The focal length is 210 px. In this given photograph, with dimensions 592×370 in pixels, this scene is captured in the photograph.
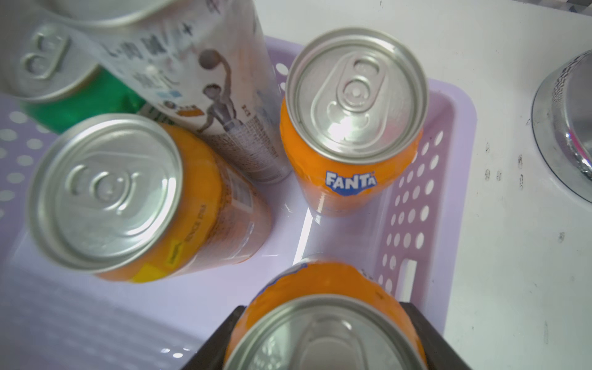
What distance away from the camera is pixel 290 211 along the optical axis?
0.622 ft

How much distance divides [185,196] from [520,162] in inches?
10.88

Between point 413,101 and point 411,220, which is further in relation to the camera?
point 411,220

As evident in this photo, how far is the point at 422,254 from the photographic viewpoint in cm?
11.3

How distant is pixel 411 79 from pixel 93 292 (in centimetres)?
27.8

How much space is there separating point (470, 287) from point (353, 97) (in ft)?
0.62

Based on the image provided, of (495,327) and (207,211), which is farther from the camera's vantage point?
(495,327)

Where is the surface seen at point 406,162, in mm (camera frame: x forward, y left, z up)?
(89, -40, 13)

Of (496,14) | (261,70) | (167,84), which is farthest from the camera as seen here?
(496,14)

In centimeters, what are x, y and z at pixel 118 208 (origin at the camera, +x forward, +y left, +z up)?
(7.4, 7.0, -0.5)

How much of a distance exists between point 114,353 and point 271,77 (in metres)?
0.24

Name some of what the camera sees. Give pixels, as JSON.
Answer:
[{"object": "orange Fanta can", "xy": [324, 285]}]

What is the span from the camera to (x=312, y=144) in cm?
7.6

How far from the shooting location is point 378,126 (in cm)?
7.8

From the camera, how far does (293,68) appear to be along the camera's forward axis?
0.259 ft

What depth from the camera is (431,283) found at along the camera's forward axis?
10.2cm

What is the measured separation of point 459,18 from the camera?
0.757ft

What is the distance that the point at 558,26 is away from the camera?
0.23 metres
